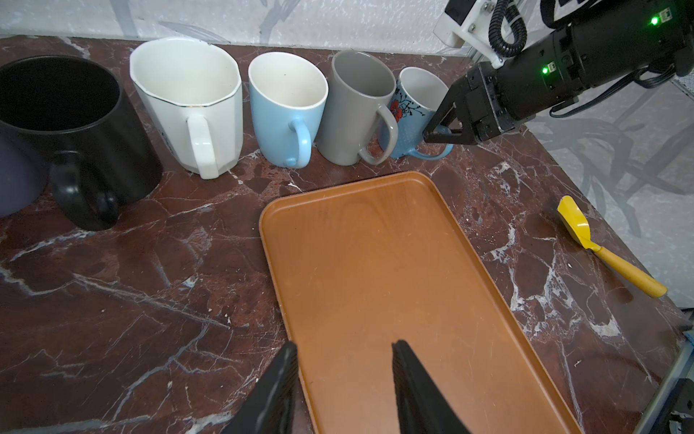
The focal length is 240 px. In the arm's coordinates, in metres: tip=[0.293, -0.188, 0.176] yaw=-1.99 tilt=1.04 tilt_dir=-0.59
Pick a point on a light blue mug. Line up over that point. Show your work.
Light blue mug: at (286, 109)
Going straight down, the gripper lands at: (294, 370)
Offset right in the image ≈ -0.040 m
Offset up in the image ≈ 0.203 m
Image right, in the arm's axes = (cos(yaw), sin(yaw)) = (cos(-1.99), sin(-1.99)) = (-0.407, -0.913)
Image up, in the arm's axes = (-sin(yaw), cos(yaw)) = (0.913, -0.407)
Move = offset right × image right + offset up × image up = -0.040 × (-0.407, -0.913) + 0.203 × (0.913, -0.407) = (0.202, -0.046) m
Goal = tip + move = (0.293, -0.188) + (0.202, -0.046) = (0.495, -0.234) m
Length of the move = √(0.202² + (-0.046)²) = 0.207 m
Lined up before moving (within 0.02 m)? 0.207 ≥ 0.02, so no
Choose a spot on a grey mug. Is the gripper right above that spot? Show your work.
Grey mug: at (357, 109)
Going straight down, the gripper lands at: (294, 370)
Offset right in the image ≈ 0.036 m
Offset up in the image ≈ 0.239 m
Image right, in the arm's axes = (cos(yaw), sin(yaw)) = (cos(-1.99), sin(-1.99)) = (-0.407, -0.913)
Image up, in the arm's axes = (-sin(yaw), cos(yaw)) = (0.913, -0.407)
Move = offset right × image right + offset up × image up = 0.036 × (-0.407, -0.913) + 0.239 × (0.913, -0.407) = (0.204, -0.130) m
Goal = tip + move = (0.293, -0.188) + (0.204, -0.130) = (0.497, -0.318) m
Length of the move = √(0.204² + (-0.130)²) = 0.242 m
Lined up (within 0.02 m)? 0.242 ≥ 0.02, so no
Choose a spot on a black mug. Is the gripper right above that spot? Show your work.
Black mug: at (68, 112)
Going straight down, the gripper lands at: (294, 370)
Offset right in the image ≈ -0.234 m
Offset up in the image ≈ 0.191 m
Image right, in the arm's axes = (cos(yaw), sin(yaw)) = (cos(-1.99), sin(-1.99)) = (-0.407, -0.913)
Image up, in the arm's axes = (-sin(yaw), cos(yaw)) = (0.913, -0.407)
Move = offset right × image right + offset up × image up = -0.234 × (-0.407, -0.913) + 0.191 × (0.913, -0.407) = (0.270, 0.136) m
Goal = tip + move = (0.293, -0.188) + (0.270, 0.136) = (0.563, -0.052) m
Length of the move = √(0.270² + 0.136²) = 0.302 m
Lined up (within 0.02 m)? 0.302 ≥ 0.02, so no
